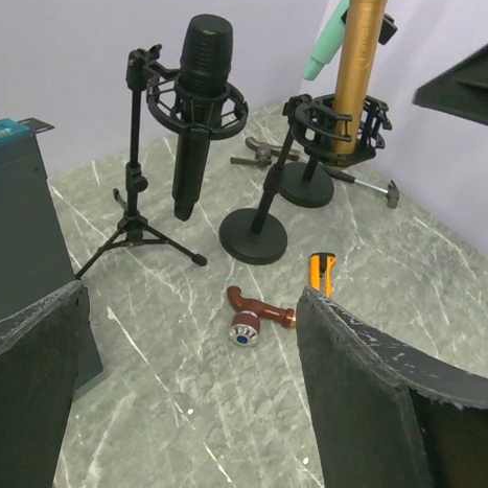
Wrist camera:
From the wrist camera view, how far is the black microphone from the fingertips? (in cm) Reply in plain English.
From the fingertips, the distance to the black microphone comes to 27.9 centimeters.
